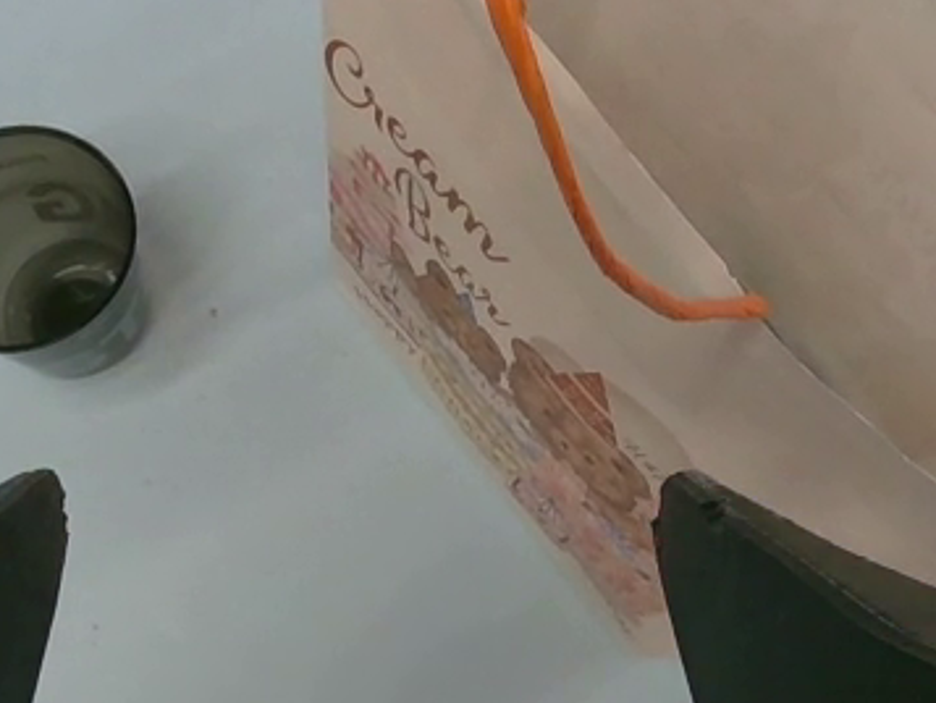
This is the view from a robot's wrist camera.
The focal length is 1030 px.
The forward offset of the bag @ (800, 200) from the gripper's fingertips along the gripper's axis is 0.18 m.
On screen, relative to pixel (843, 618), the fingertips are higher.
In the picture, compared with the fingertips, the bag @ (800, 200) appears higher.
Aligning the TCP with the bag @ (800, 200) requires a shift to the right.
